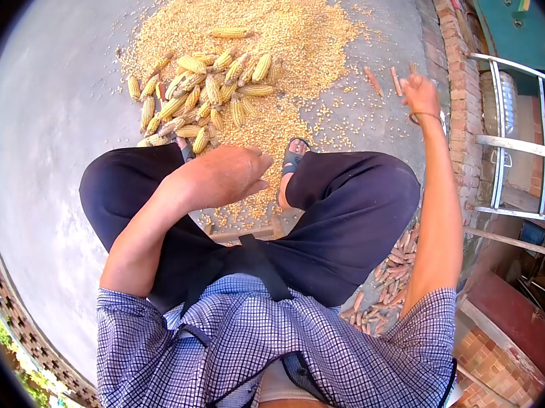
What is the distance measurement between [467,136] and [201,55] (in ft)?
3.918

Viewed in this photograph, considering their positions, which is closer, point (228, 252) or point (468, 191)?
point (228, 252)

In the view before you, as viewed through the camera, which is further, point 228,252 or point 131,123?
point 131,123

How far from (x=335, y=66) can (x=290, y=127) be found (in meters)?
0.296

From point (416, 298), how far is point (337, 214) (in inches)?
7.75

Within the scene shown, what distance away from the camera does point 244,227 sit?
77.3 centimetres

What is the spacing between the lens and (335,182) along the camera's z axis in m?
0.377

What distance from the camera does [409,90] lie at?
28.5cm

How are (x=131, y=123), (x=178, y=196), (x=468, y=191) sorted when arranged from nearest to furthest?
(x=178, y=196) < (x=131, y=123) < (x=468, y=191)

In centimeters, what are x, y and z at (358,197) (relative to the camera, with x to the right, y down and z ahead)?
(13.6, -1.1, 31.6)

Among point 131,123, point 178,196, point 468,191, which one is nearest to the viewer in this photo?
point 178,196

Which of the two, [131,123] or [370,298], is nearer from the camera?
[131,123]

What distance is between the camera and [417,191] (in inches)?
10.84

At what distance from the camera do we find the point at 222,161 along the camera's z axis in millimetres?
236

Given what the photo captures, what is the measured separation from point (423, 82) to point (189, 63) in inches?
23.83

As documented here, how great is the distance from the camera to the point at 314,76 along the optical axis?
0.628 metres

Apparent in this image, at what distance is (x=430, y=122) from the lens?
0.254 metres

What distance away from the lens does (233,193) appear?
237 millimetres

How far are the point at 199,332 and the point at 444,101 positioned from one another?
4.113 feet

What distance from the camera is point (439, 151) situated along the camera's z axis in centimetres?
24.9

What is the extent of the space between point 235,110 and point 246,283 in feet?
1.658

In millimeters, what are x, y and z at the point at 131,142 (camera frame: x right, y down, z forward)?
(-519, -222, 615)

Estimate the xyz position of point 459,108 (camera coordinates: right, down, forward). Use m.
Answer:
(0.925, -0.480, 0.643)
